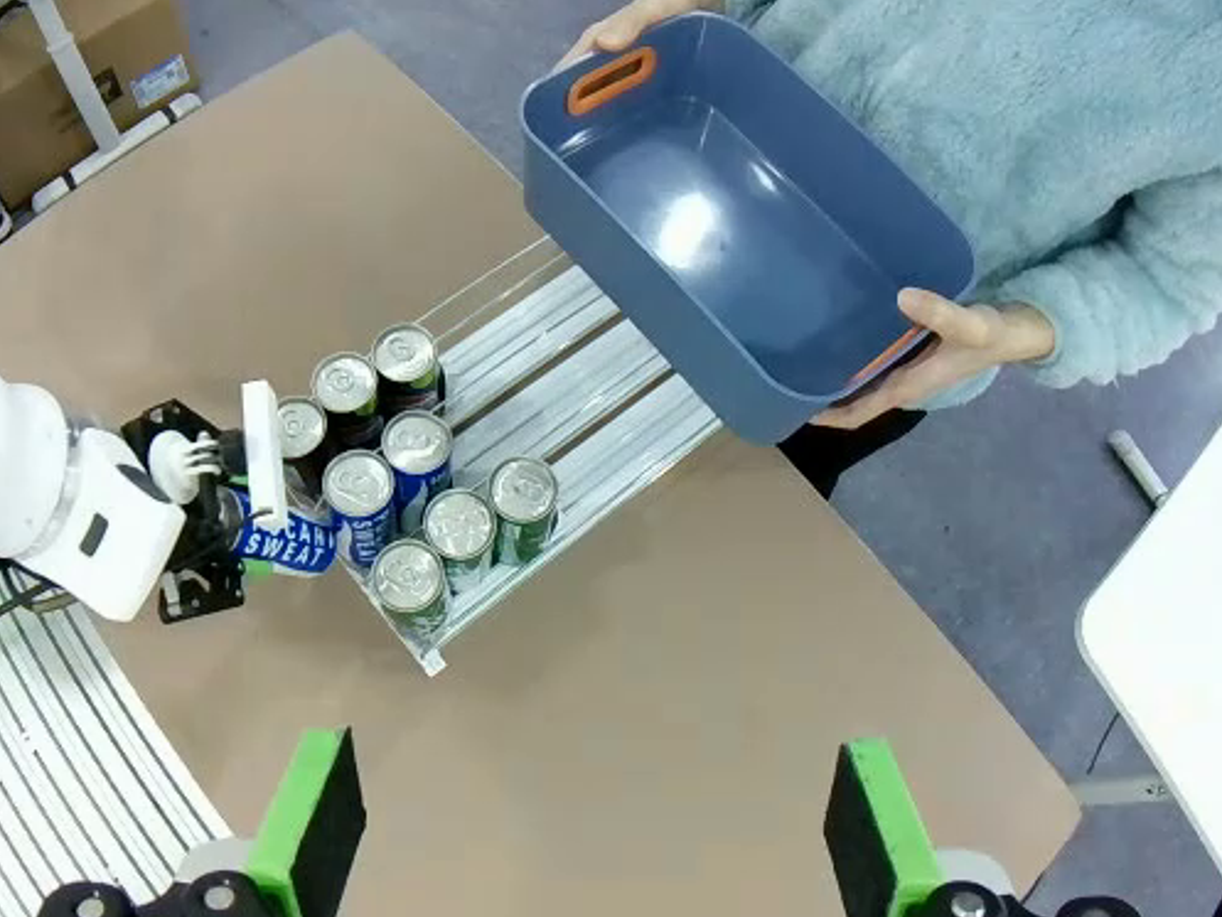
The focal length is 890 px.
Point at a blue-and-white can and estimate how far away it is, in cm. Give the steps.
Position in the image: (355, 488)
Edge pixels: (333, 510), (395, 506)
Size in the image = sqrt((395 - 333)**2 + (510 - 506)**2) = 62 px
True size ~ 4.4 cm
Depth = focal length * true size / size in the image = 890 * 4.4 / 62 = 63.2 cm
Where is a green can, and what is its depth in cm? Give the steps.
Position in the image: (404, 578)
Edge pixels: (386, 615), (438, 563)
Size in the image = sqrt((438 - 386)**2 + (615 - 563)**2) = 74 px
True size ~ 5.1 cm
Depth = focal length * true size / size in the image = 890 * 5.1 / 74 = 61.3 cm
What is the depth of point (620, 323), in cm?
83.3
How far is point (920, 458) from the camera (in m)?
1.833
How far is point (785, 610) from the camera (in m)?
0.767
